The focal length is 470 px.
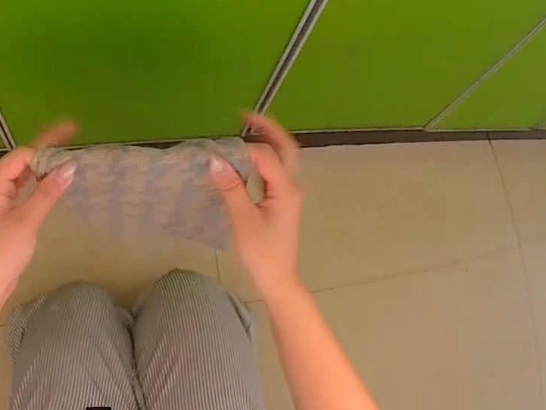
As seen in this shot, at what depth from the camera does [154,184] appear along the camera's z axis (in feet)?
1.233

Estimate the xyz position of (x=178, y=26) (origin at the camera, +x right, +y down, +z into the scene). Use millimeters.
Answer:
(-144, -287, 700)

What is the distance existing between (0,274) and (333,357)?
0.278 m

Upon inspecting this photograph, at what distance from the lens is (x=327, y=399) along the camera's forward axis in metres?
0.381

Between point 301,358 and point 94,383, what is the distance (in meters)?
0.319

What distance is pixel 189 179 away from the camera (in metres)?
0.373

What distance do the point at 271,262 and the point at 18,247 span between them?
0.198m

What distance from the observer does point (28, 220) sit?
0.310 metres

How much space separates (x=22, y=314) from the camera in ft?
2.089

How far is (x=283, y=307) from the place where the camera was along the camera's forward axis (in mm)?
382

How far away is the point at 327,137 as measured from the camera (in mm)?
786

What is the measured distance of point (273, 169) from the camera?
1.241 ft

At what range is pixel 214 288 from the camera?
0.707 meters

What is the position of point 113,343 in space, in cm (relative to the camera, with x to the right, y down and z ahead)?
(-21.7, 19.7, 60.5)

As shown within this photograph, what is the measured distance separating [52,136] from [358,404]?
351 mm

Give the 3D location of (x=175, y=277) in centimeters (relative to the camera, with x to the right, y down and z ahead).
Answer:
(-15.2, 11.5, 71.9)
